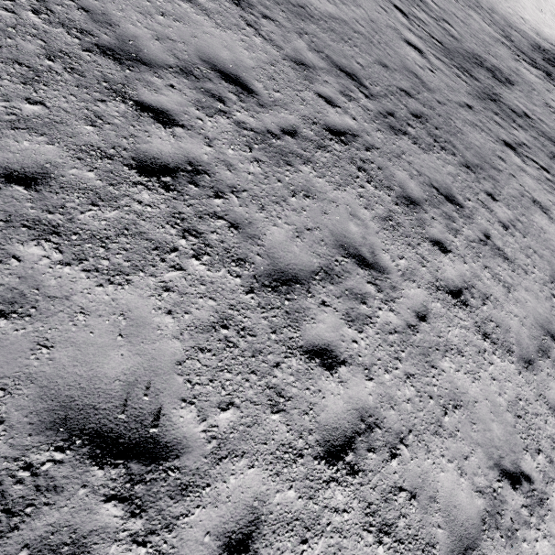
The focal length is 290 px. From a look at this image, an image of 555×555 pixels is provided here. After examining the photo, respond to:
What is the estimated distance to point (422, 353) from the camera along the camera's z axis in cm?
479

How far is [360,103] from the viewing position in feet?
24.0

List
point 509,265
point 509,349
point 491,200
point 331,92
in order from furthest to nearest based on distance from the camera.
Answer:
point 491,200, point 509,265, point 331,92, point 509,349

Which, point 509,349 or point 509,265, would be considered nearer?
point 509,349

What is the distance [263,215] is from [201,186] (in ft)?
3.16

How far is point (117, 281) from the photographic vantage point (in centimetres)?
302

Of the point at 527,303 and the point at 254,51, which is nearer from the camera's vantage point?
the point at 254,51

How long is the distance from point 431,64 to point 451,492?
14.3 metres

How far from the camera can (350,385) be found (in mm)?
3891

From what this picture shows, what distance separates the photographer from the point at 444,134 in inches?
357

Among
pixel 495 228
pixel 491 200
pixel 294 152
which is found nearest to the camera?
pixel 294 152

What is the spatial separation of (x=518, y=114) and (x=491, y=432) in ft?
55.0

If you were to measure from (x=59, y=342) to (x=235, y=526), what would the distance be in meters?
2.31

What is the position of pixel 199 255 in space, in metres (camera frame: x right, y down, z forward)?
(-0.96, -0.28, 3.57)

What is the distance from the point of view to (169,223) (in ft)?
11.7

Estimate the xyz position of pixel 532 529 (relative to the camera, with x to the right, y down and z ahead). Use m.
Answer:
(3.87, 3.82, 4.53)

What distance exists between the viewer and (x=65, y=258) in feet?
9.45

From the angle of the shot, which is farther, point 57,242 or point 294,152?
point 294,152

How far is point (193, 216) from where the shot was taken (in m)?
3.76

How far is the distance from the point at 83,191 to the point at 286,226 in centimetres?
260

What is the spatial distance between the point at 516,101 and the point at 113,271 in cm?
2141

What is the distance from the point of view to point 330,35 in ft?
27.4

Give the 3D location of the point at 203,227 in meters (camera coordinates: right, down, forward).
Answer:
(-0.95, -0.65, 3.77)
